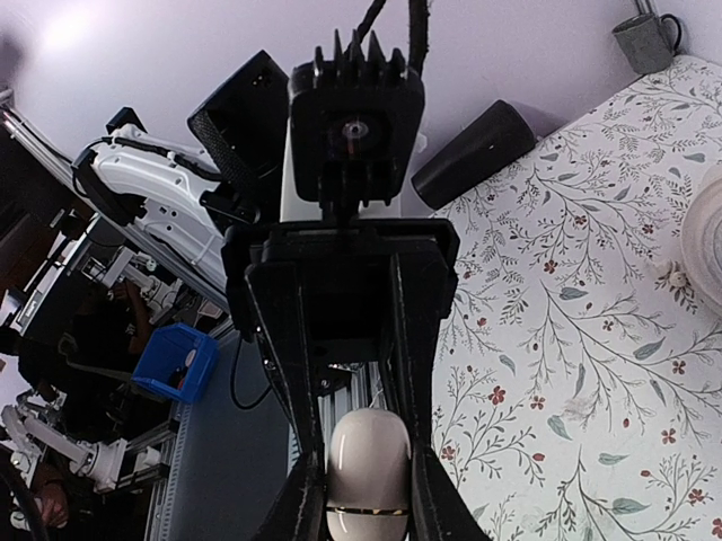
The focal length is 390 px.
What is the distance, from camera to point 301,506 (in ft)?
0.215

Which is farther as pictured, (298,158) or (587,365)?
(587,365)

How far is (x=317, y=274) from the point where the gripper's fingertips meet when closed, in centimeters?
7.5

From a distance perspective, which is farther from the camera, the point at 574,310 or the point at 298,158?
the point at 574,310

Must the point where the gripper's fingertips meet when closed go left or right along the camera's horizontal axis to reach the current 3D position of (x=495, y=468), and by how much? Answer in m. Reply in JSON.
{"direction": "right", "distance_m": 0.124}

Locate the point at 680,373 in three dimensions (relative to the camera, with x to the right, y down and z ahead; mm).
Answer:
(275, 91, 245)

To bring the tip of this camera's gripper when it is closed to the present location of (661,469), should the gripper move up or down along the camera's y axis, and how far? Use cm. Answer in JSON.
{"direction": "down", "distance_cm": 10.8}

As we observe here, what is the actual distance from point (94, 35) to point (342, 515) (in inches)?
28.88

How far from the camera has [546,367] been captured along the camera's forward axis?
345mm

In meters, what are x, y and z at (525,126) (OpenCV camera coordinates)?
(0.252, -0.220, 0.534)

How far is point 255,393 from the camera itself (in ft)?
2.081

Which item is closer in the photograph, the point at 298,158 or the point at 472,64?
the point at 298,158

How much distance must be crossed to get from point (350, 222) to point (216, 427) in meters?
0.649

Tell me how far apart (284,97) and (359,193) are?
110mm

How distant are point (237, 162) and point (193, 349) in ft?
2.591

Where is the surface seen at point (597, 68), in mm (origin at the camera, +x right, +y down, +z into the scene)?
(423, -361, 539)

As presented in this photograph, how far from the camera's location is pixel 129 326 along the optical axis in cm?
159.7

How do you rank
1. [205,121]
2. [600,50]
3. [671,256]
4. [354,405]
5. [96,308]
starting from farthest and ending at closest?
[96,308], [600,50], [354,405], [671,256], [205,121]

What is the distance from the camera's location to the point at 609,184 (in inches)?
16.41

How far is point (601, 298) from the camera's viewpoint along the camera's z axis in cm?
34.6

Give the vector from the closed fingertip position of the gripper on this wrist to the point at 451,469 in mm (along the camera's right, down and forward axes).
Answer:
(88, 148, 248)

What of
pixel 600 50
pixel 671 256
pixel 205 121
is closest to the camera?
pixel 205 121

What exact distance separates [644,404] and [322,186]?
0.323m

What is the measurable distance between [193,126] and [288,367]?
0.151 meters

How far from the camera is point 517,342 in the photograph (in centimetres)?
38.5

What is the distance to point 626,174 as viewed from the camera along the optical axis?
40.6 cm

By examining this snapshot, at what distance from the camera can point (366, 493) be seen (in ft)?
0.254
